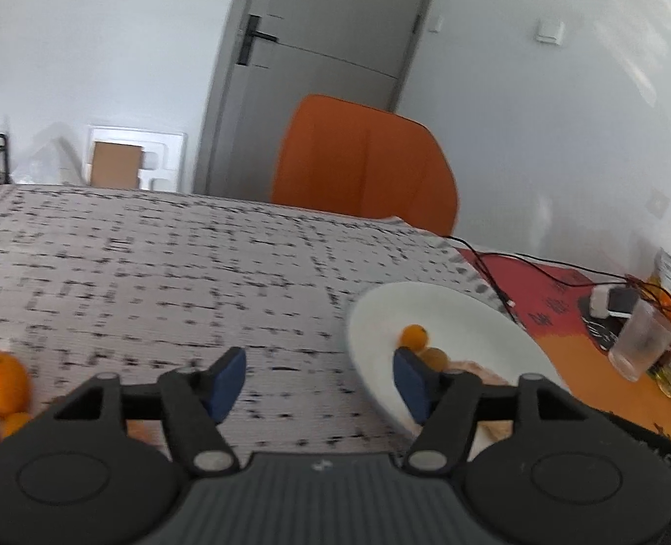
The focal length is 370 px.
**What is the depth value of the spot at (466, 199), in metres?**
Roughly 1.232 m from the viewpoint.

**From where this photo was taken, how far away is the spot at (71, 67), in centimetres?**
I'd say 110.2 cm.

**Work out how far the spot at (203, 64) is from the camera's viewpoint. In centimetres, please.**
132.4 cm, roughly.

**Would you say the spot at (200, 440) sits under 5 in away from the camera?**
yes

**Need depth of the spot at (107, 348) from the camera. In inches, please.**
Approximately 8.4 in.

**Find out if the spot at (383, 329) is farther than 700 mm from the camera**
no

